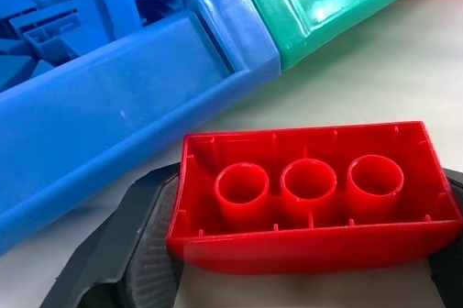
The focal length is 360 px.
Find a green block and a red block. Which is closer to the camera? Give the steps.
Green block: at (316, 7), depth: about 10.5 cm
Red block: at (314, 200), depth: about 7.6 cm
Compare the depths: 7.6 < 10.5
Closer: red block
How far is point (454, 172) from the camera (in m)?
0.084
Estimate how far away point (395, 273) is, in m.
0.087
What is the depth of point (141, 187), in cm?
7.6
